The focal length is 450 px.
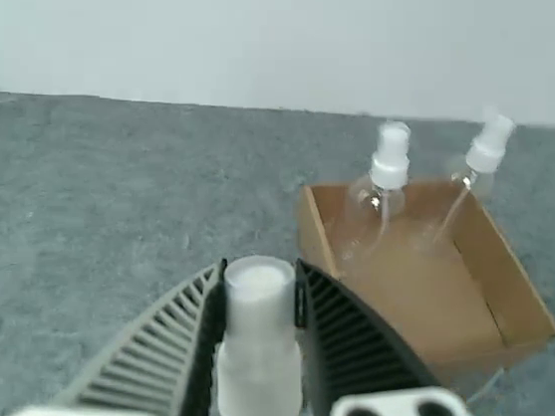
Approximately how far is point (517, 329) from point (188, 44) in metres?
0.384

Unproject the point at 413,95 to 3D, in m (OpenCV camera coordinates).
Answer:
(0.156, -0.130, 0.513)

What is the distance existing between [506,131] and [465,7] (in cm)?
18.8

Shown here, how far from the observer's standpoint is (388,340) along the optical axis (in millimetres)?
92

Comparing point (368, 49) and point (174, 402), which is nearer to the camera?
point (174, 402)

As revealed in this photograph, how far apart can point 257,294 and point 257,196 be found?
1.005 ft

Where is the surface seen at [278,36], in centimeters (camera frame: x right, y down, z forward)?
(0.1, -17.0, 44.3)

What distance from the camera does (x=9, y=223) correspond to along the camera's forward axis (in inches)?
14.43

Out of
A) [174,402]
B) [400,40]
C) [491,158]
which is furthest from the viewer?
[400,40]

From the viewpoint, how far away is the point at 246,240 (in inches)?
15.30

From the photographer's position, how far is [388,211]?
31.7cm

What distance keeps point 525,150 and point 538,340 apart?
0.928 feet

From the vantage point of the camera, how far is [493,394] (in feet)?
1.053

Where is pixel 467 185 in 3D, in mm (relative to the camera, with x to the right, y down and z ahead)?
(154, -18, 360)

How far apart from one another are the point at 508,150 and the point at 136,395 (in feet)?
1.755

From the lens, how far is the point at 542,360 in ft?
1.121

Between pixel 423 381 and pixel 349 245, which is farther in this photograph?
pixel 349 245

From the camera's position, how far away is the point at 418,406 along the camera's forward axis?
0.074 metres

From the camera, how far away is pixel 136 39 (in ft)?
1.418

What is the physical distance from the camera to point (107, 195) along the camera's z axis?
399mm

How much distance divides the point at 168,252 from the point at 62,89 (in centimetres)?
22.6

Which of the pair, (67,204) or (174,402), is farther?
(67,204)

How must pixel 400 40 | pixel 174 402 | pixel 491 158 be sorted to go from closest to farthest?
pixel 174 402
pixel 491 158
pixel 400 40
